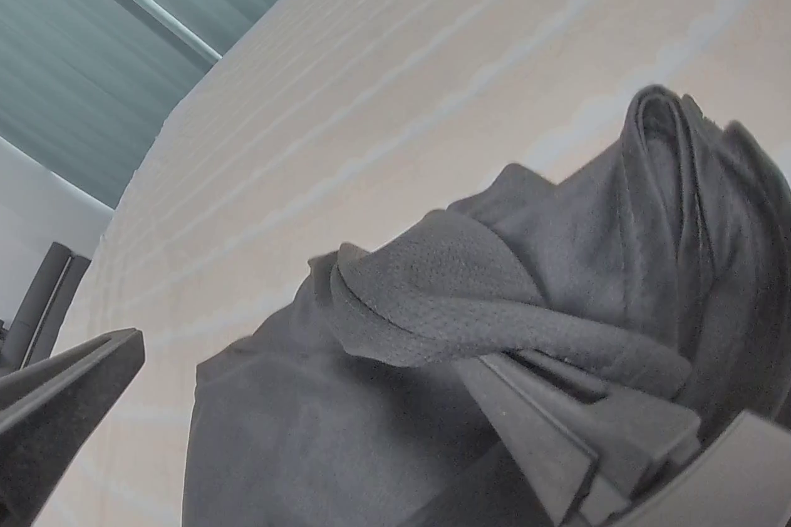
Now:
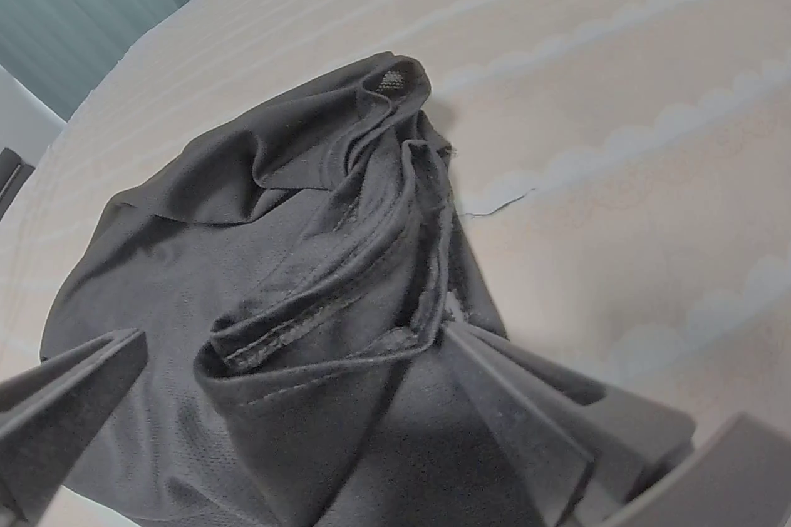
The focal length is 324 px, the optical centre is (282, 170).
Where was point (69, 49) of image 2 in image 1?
[102, 136]
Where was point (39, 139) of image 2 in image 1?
[89, 230]
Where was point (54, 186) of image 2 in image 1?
[121, 283]
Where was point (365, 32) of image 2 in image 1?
[504, 30]
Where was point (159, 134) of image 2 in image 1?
[253, 206]
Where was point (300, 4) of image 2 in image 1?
[378, 25]
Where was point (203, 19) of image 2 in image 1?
[246, 74]
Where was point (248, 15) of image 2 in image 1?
[308, 55]
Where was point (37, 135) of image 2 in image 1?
[86, 226]
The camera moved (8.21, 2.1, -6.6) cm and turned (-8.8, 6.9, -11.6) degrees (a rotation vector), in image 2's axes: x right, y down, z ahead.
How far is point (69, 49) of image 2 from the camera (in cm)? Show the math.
Match in image 1: (102, 136)
Lens distortion: too large to triangulate
Estimated depth: about 177.1 cm
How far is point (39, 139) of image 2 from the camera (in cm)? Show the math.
Match in image 1: (89, 230)
Lens distortion: too large to triangulate
Estimated depth: about 203.6 cm
